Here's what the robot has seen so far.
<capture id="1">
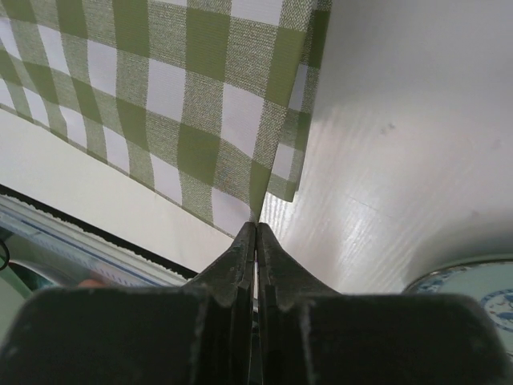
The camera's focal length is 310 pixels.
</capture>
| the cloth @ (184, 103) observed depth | 6 inches. |
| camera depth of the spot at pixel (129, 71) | 6 inches. |
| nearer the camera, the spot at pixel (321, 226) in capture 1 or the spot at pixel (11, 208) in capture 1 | The spot at pixel (321, 226) in capture 1. |
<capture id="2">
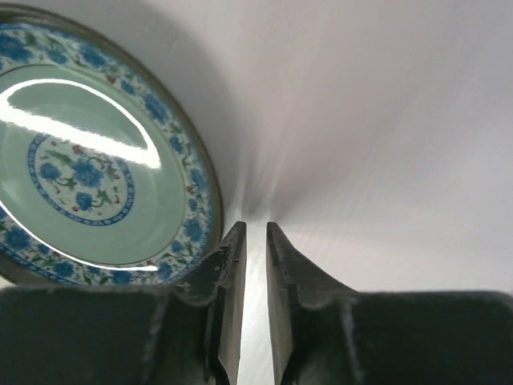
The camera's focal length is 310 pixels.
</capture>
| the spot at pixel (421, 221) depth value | 6 inches. |
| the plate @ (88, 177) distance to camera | 6 inches. |
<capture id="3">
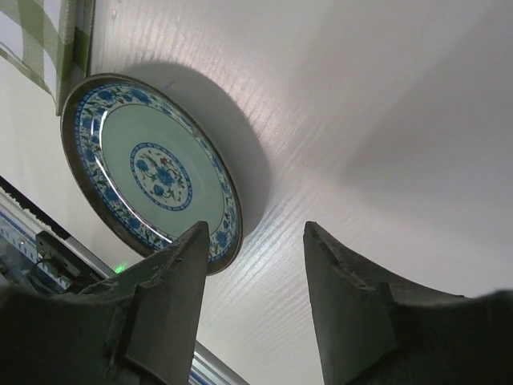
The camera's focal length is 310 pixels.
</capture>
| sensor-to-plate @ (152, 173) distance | 9 inches. |
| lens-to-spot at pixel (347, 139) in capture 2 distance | 5 inches. |
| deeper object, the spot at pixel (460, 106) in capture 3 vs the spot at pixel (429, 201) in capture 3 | The spot at pixel (429, 201) in capture 3. |
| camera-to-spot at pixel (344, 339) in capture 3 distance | 3 inches. |
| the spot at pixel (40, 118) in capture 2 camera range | 6 inches. |
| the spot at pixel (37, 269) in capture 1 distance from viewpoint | 22 inches. |
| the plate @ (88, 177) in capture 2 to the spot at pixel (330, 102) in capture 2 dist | 5 inches. |
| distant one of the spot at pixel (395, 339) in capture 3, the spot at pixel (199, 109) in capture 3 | The spot at pixel (199, 109) in capture 3. |
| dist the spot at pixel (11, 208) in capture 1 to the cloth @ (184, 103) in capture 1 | 18 inches. |
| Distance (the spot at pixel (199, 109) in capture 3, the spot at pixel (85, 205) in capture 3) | 7 inches. |
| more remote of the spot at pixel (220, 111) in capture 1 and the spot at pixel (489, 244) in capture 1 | The spot at pixel (489, 244) in capture 1. |
